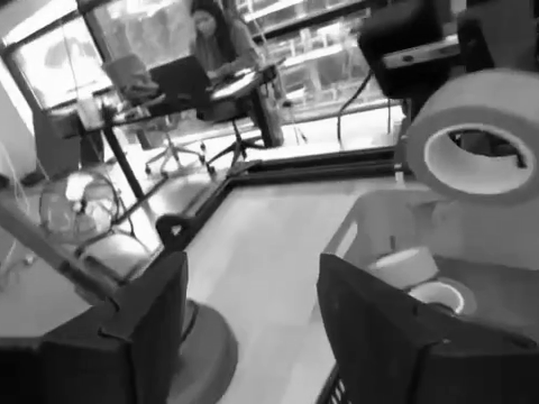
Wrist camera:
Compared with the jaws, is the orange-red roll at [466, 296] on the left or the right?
right
